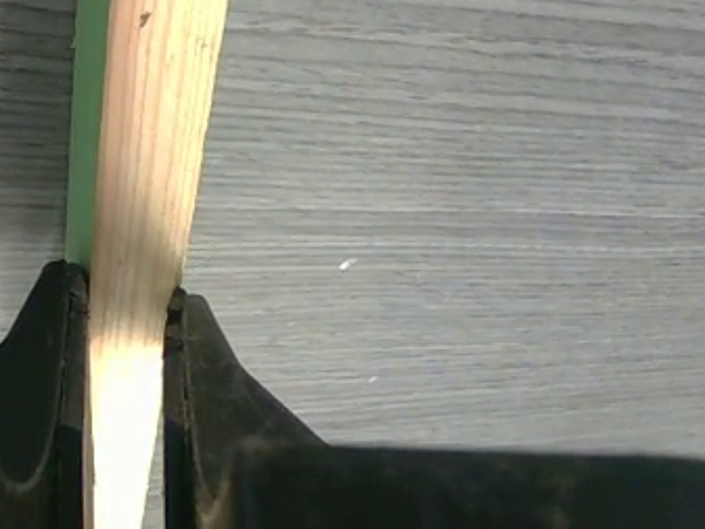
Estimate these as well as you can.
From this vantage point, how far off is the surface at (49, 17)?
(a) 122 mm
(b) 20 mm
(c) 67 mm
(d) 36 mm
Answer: (a) 122 mm
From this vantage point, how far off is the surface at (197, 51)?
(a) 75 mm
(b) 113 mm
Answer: (b) 113 mm
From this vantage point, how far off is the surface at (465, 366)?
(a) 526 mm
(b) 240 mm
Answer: (b) 240 mm
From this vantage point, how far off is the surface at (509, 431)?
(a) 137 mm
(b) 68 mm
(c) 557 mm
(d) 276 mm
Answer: (d) 276 mm
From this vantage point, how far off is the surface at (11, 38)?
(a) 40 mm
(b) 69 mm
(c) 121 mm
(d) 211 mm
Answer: (c) 121 mm
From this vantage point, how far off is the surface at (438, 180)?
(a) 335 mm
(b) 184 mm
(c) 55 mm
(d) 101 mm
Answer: (b) 184 mm
